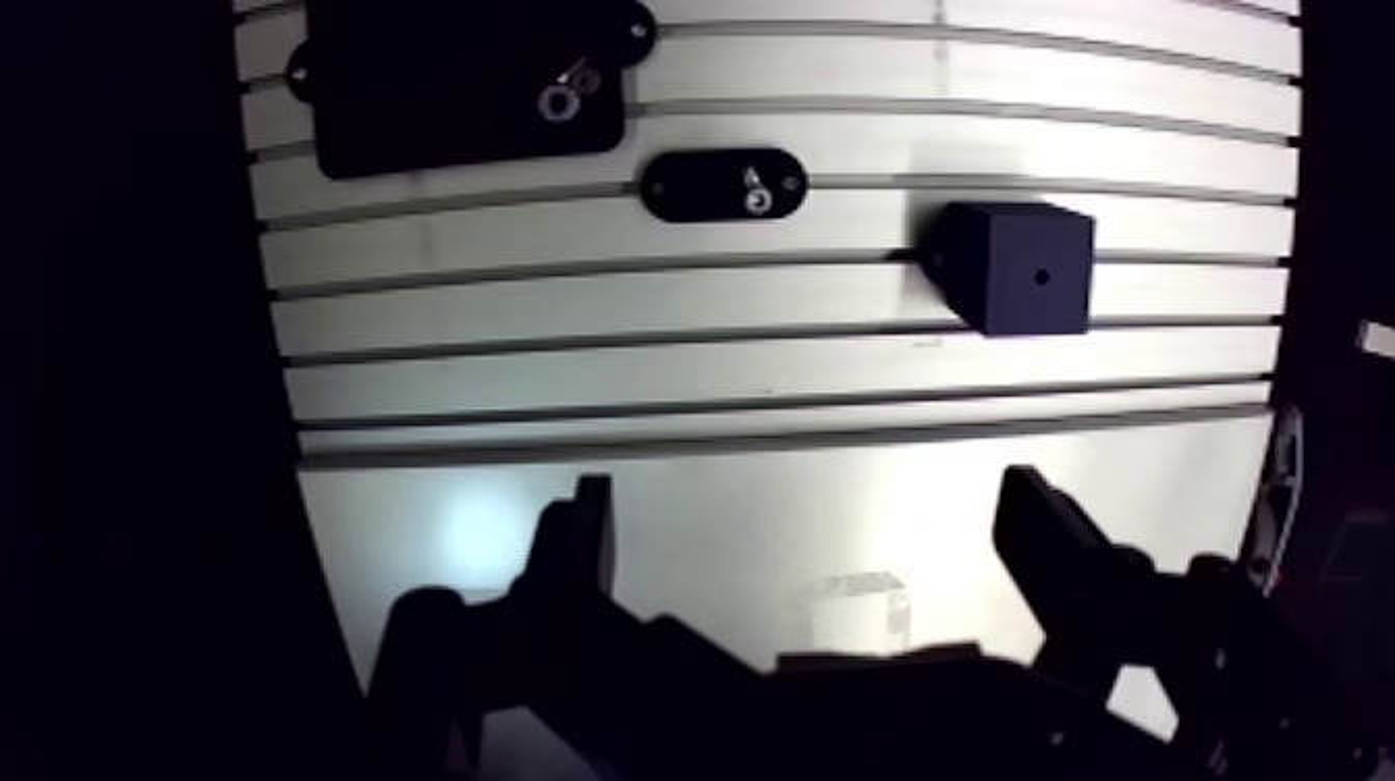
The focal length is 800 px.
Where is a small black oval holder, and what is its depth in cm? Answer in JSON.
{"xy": [719, 185], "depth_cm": 48.0}
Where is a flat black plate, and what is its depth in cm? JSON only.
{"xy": [468, 86], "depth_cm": 46.1}
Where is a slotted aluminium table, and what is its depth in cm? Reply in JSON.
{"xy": [621, 364], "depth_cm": 53.4}
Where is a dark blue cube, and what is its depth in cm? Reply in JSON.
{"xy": [1016, 266], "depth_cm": 43.9}
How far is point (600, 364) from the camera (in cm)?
53.4
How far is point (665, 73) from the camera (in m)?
0.47
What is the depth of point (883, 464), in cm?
55.2
